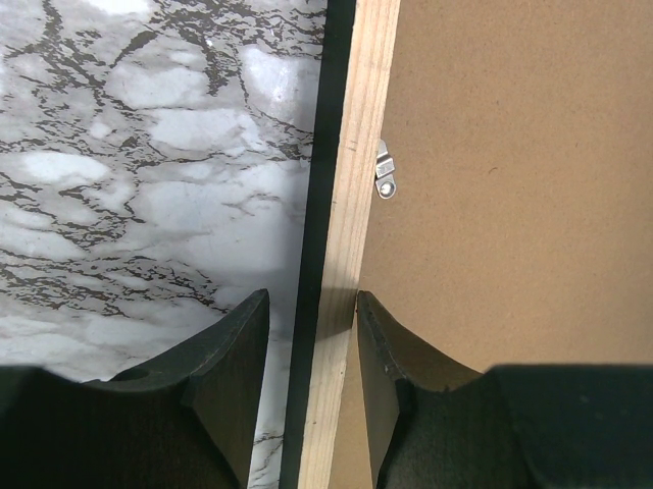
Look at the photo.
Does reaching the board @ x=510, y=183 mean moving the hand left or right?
Right!

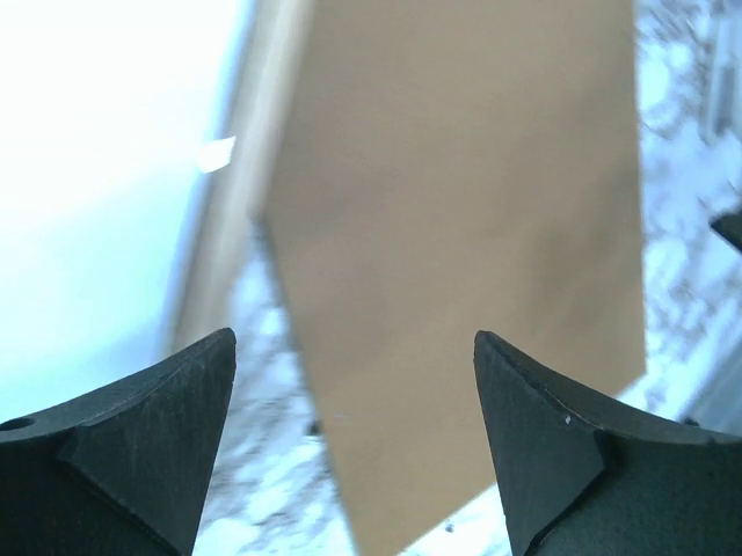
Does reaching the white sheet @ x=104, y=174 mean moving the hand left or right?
Left!

